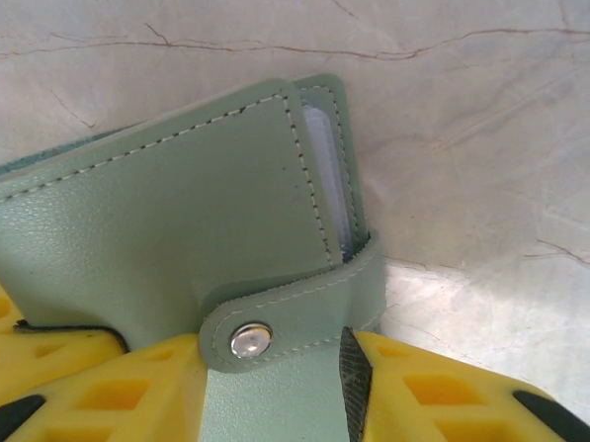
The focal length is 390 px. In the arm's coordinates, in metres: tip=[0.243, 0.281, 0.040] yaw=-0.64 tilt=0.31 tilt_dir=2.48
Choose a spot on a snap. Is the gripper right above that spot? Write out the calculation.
Snap: pixel (251, 340)
Going straight down, the gripper lands at: (275, 352)
Gap right in the picture ≈ -0.005 m
Gap up in the picture ≈ 0.006 m
Picture right, in the arm's axes = (cos(yaw), sin(yaw)) = (cos(-0.64), sin(-0.64)) = (0.802, -0.597)
Picture up, in the arm's axes = (-sin(yaw), cos(yaw)) = (0.597, 0.802)
Move = gap right × picture right + gap up × picture up = -0.005 × (0.802, -0.597) + 0.006 × (0.597, 0.802) = (0.000, 0.008) m
Goal = tip + move = (0.243, 0.281) + (0.000, 0.008) = (0.243, 0.289) m
Distance to move = √(0.000² + 0.008²) = 0.008 m
Lined up (within 0.02 m)? 0.008 < 0.02, so yes
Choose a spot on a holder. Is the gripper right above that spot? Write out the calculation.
Holder: pixel (154, 234)
Going straight down, the gripper lands at: (275, 352)
Gap right in the picture ≈ -0.023 m
Gap up in the picture ≈ 0.033 m
Picture right, in the arm's axes = (cos(yaw), sin(yaw)) = (cos(-0.64), sin(-0.64)) = (0.802, -0.597)
Picture up, in the arm's axes = (-sin(yaw), cos(yaw)) = (0.597, 0.802)
Move = gap right × picture right + gap up × picture up = -0.023 × (0.802, -0.597) + 0.033 × (0.597, 0.802) = (0.001, 0.040) m
Goal = tip + move = (0.243, 0.281) + (0.001, 0.040) = (0.244, 0.321) m
Distance to move = √(0.001² + 0.040²) = 0.040 m
Lined up (within 0.02 m)? 0.040 ≥ 0.02, so no
